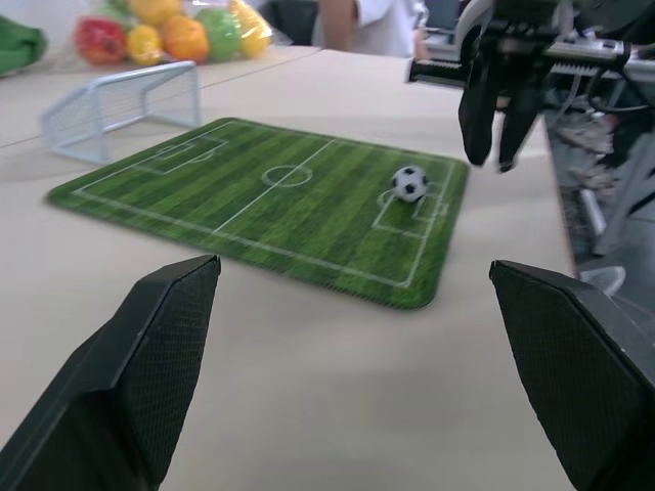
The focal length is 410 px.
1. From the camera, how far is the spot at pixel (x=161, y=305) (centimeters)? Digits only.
6.8
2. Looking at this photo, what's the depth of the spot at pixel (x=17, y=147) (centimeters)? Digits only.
31.9
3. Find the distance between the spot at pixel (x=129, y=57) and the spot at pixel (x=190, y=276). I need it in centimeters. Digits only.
64.2
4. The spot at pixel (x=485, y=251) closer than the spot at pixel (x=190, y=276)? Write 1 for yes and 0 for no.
0
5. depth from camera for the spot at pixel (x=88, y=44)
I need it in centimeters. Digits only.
55.5
